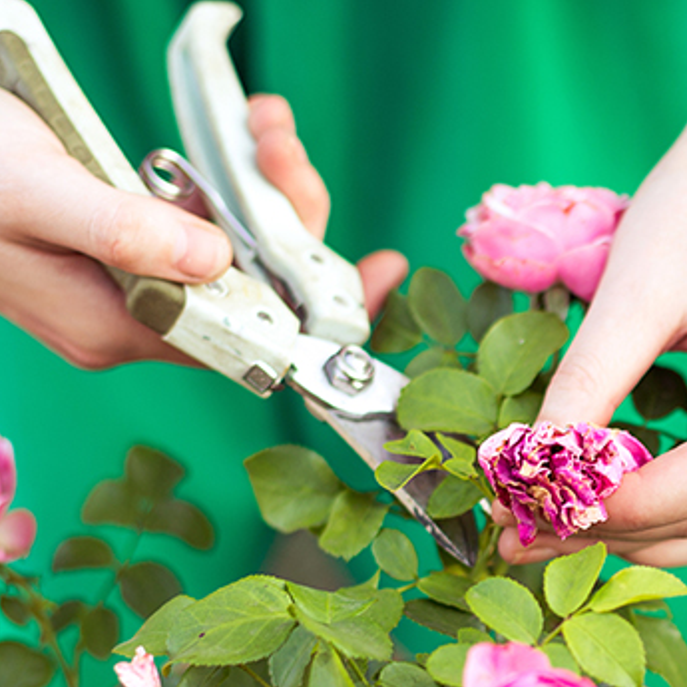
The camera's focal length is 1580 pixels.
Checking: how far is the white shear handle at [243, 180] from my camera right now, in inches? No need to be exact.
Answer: 19 inches
